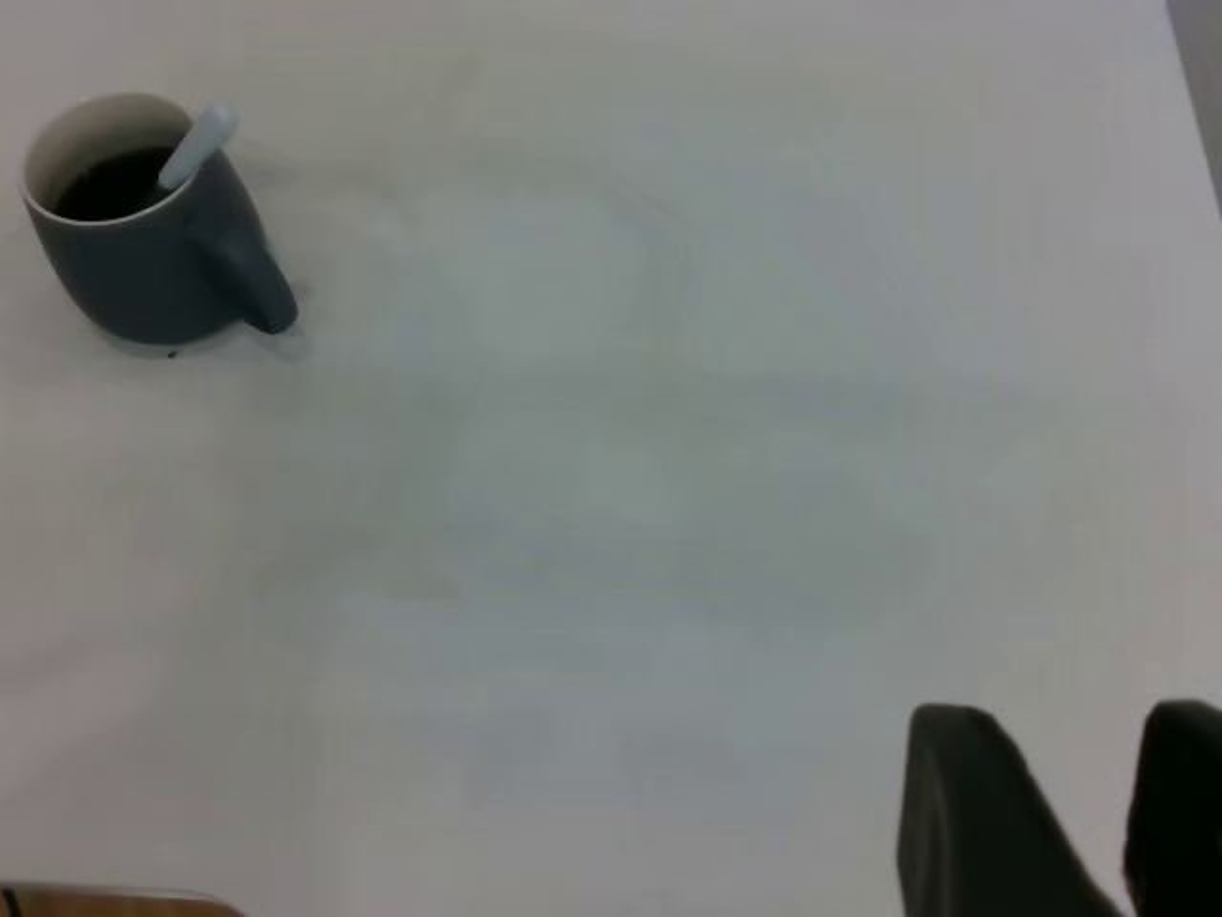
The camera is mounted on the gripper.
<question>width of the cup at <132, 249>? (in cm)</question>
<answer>9.0</answer>
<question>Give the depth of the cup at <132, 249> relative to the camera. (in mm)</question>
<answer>497</answer>
